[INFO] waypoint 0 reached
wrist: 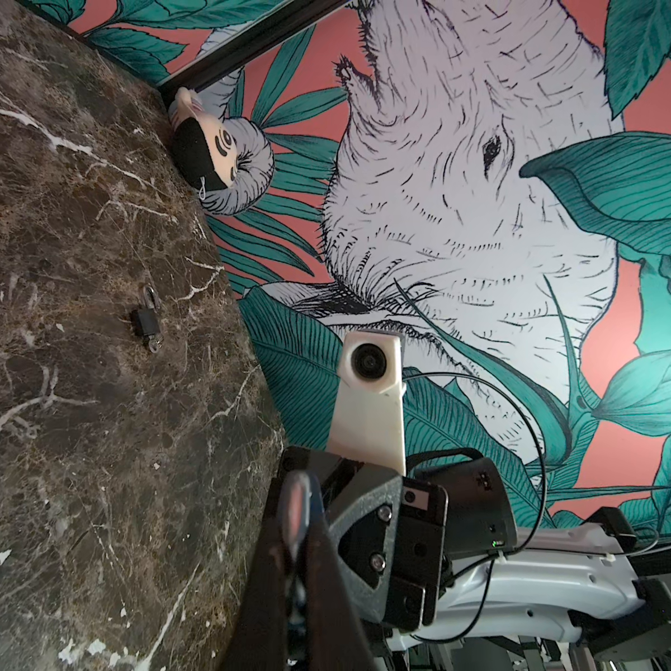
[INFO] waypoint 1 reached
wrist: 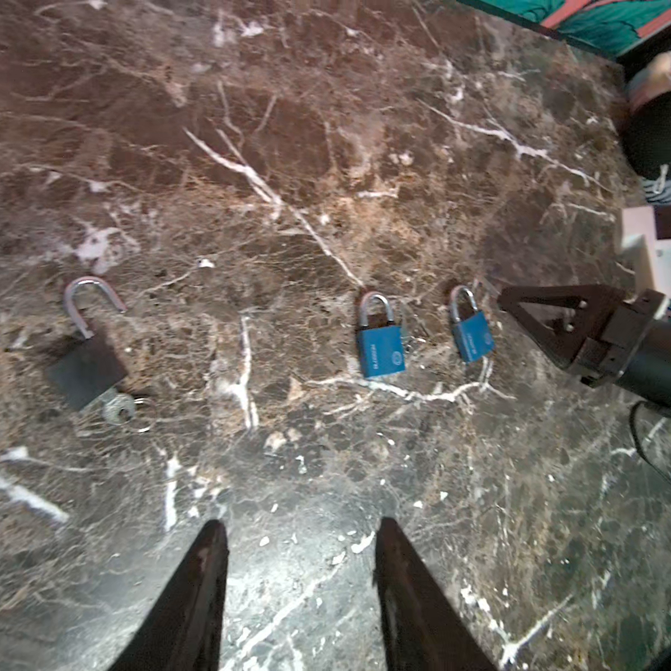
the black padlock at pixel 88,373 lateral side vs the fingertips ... left
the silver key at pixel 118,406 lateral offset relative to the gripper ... 0.102 m to the left
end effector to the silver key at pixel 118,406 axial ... 0.112 m
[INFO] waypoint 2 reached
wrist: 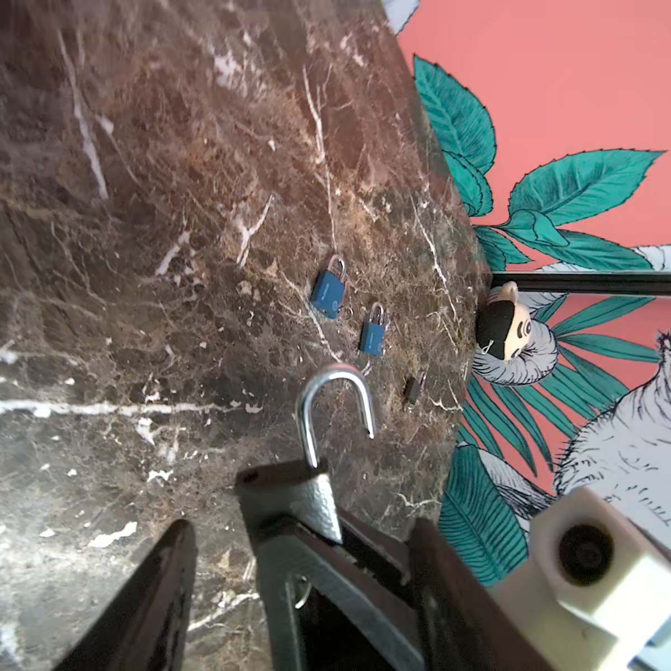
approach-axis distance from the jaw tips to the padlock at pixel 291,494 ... 0.026 m
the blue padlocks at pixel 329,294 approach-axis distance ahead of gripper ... 0.299 m
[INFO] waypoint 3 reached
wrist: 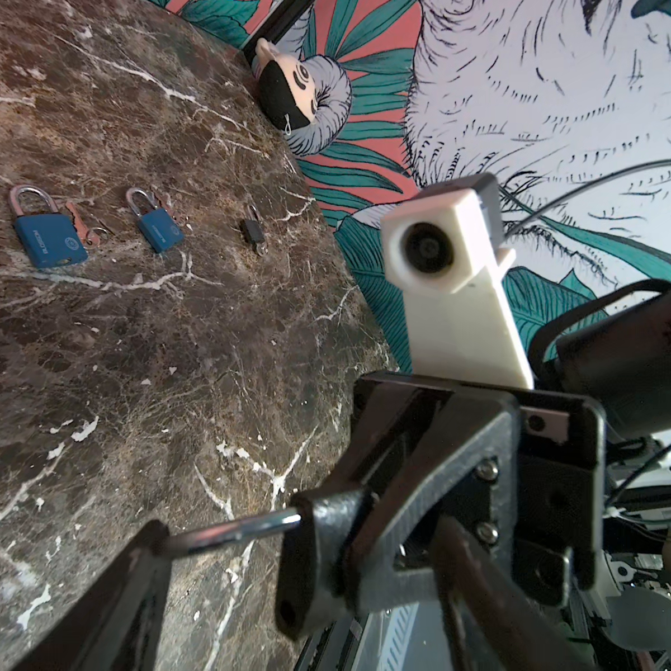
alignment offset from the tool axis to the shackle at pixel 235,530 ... 0.015 m to the left, then 0.007 m up
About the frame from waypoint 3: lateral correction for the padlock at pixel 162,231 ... left
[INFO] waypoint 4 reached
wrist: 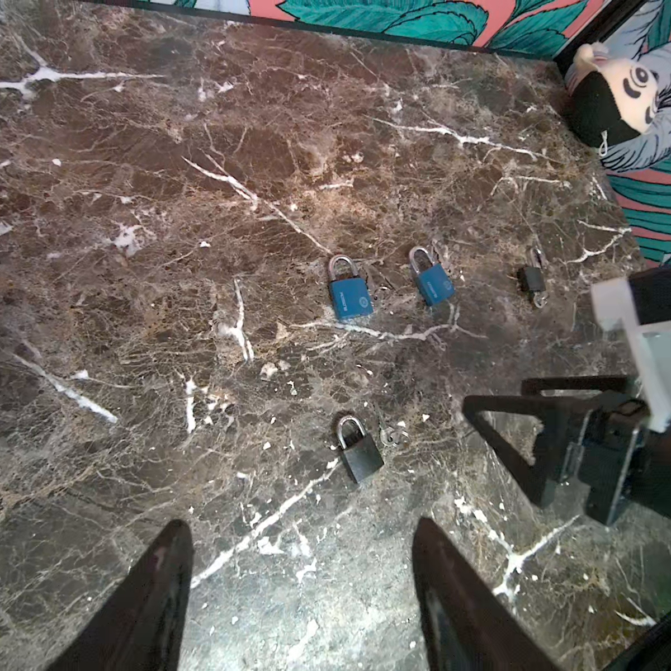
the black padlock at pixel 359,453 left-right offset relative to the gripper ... 0.053 m to the right
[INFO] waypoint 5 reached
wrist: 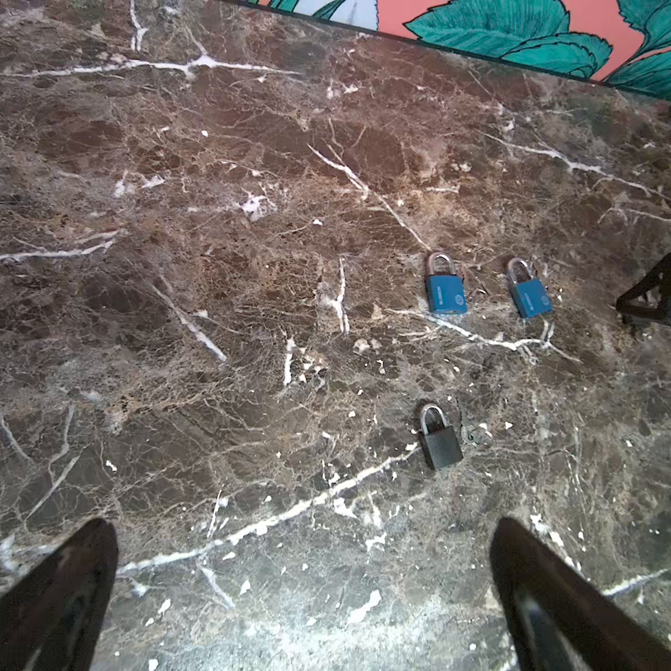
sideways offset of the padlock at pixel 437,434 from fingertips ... 0.122 m to the right
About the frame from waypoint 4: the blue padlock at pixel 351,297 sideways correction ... 0.052 m to the right
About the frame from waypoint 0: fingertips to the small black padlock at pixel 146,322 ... 0.372 m
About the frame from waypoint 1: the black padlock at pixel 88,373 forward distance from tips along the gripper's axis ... 0.112 m
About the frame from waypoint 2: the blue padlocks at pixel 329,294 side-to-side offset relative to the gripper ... 0.032 m to the right
